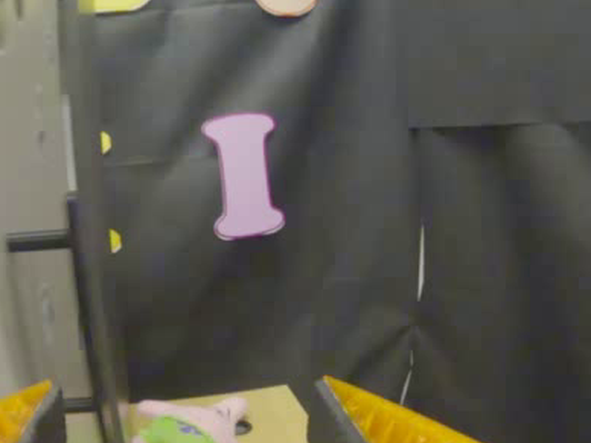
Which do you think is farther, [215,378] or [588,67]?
[215,378]

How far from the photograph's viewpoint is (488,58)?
0.946 m

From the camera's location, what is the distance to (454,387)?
46.15 inches

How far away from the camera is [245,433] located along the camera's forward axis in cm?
88.5

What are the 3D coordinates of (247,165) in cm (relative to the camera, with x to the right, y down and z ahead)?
(-10.8, -14.8, 113.6)

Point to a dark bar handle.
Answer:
(89, 329)

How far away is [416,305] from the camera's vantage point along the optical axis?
132.4 cm

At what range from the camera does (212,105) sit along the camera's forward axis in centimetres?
109.7

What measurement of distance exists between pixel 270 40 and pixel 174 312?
78.3 cm

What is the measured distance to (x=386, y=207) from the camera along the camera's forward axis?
1.256 meters

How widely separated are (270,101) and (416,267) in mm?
619

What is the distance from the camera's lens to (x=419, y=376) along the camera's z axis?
4.330 ft

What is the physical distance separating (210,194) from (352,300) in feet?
1.605

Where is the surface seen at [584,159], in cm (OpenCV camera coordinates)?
(53.3, -12.1, 79.3)

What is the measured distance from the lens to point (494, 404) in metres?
1.035

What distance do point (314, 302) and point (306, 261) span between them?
0.128m

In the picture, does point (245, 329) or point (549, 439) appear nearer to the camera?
point (549, 439)

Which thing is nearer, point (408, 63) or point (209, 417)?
point (209, 417)
